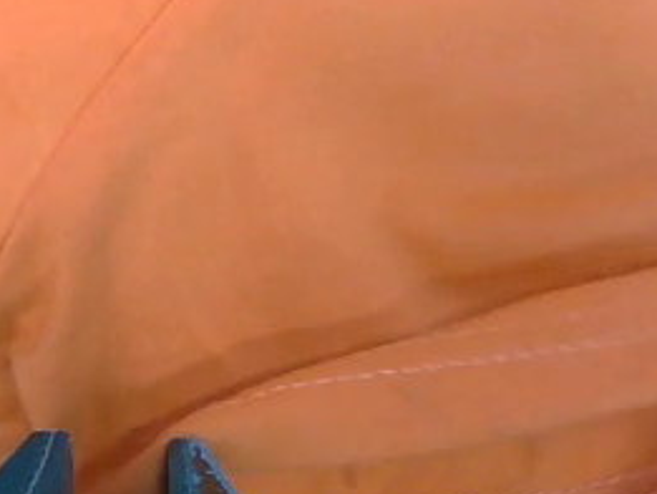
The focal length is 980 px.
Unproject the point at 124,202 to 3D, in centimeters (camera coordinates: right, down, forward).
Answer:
(-3.2, -0.7, 15.1)

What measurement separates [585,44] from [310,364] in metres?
0.08

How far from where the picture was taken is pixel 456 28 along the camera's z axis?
0.18m

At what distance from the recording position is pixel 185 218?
15.7cm

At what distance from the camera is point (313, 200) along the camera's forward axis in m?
0.17

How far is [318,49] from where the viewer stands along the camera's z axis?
0.17 meters

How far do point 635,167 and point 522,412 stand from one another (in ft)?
0.17

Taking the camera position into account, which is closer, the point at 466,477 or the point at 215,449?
the point at 215,449

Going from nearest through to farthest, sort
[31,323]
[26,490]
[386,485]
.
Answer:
[26,490] < [31,323] < [386,485]

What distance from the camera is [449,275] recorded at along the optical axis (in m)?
0.18

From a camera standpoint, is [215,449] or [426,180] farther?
[426,180]

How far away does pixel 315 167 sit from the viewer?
0.17 m

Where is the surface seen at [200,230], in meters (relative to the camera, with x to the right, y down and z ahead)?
(-0.021, -0.003, 0.158)

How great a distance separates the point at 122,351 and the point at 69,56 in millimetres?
47

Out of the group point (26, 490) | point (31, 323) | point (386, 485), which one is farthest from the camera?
point (386, 485)

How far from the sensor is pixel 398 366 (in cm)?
16.1

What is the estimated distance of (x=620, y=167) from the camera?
18.8cm

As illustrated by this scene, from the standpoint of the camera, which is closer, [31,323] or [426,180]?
[31,323]

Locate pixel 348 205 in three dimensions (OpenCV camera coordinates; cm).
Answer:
(0.3, -0.7, 16.9)

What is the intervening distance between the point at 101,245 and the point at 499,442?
0.254ft

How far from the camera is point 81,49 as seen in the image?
152 millimetres
